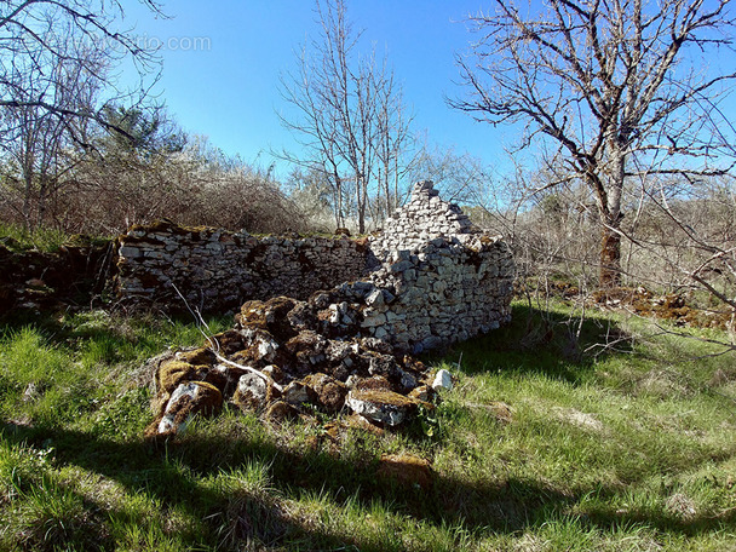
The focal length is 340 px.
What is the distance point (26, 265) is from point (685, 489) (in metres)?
8.48

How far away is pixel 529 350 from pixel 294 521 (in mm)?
4969

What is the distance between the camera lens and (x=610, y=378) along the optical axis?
16.0 ft

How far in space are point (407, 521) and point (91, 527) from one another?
181 cm

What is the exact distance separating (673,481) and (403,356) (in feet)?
9.32

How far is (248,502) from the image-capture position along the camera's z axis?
2.11m

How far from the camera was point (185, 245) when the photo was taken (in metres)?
6.04

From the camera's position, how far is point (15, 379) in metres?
3.32

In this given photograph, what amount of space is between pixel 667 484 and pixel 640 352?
3.32m

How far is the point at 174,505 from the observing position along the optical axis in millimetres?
2068

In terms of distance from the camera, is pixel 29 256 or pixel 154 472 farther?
pixel 29 256

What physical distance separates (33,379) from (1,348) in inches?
38.5

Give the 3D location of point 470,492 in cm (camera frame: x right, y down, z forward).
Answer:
(76, 160, 254)

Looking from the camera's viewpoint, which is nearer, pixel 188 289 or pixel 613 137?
pixel 188 289

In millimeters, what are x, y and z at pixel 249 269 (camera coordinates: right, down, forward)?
(-2347, -132, 6824)

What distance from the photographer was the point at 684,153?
5688mm

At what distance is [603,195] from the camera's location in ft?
30.8

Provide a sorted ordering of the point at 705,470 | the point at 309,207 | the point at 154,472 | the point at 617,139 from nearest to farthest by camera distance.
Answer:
the point at 154,472 < the point at 705,470 < the point at 617,139 < the point at 309,207

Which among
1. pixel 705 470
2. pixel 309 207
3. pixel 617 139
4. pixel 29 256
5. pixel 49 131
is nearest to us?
pixel 705 470

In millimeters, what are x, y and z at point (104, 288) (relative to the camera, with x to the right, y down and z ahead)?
(-4277, 206, 5574)

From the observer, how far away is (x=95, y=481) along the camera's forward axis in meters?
2.22

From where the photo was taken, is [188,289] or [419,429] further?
[188,289]

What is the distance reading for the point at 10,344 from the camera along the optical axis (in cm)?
395
